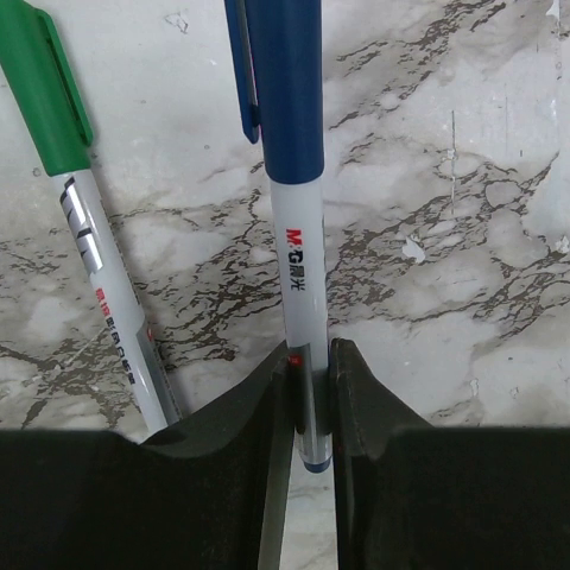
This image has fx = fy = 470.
What distance is the blue-capped pen at (x=276, y=35) from the robot's fingertips (centimeters)? No need to be exact. Answer: 10 cm
